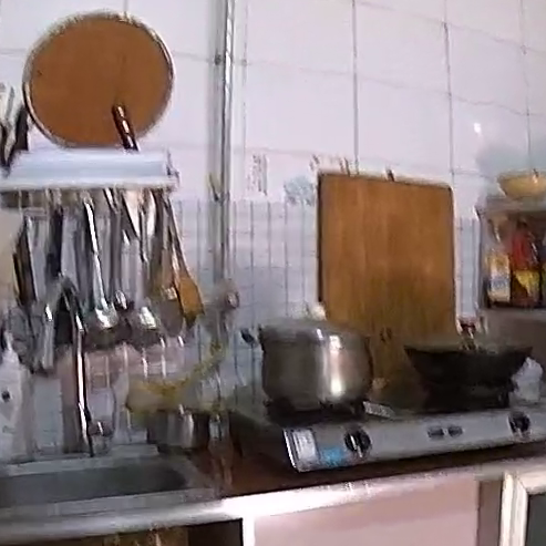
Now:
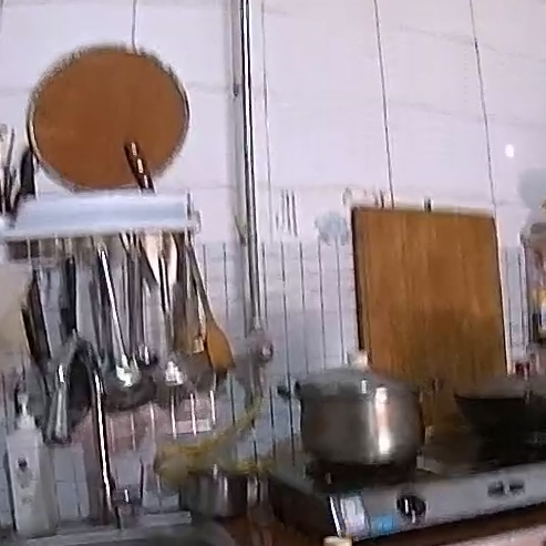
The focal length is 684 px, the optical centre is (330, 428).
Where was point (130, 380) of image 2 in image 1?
[108, 321]
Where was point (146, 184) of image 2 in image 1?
[130, 143]
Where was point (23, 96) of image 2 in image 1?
[20, 58]
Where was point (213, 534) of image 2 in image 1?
[177, 463]
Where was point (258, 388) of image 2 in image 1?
[224, 333]
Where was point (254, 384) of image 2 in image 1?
[220, 330]
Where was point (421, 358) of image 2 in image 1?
[376, 314]
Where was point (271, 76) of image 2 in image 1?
[251, 49]
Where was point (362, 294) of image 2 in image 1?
[324, 252]
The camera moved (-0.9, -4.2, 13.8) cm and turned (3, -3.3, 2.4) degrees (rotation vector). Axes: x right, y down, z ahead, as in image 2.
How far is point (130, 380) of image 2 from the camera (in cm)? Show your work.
In image 1: (108, 321)
Lens distortion: too large to triangulate
Estimated depth ~ 135.3 cm
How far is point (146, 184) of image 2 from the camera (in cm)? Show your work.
In image 1: (130, 143)
Lens distortion: too large to triangulate
Estimated depth ~ 142.0 cm
